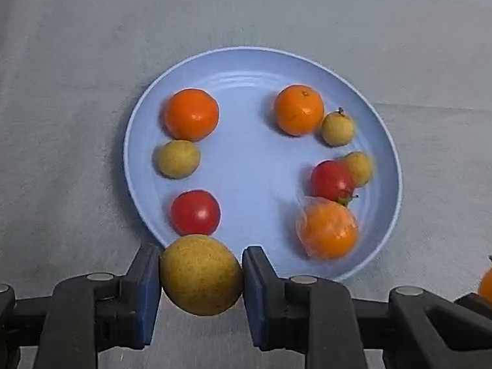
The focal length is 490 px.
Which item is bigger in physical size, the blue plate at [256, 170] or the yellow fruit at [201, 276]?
The blue plate.
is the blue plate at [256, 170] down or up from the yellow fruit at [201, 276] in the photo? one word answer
Up.
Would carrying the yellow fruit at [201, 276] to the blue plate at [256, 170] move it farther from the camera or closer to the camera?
Farther.
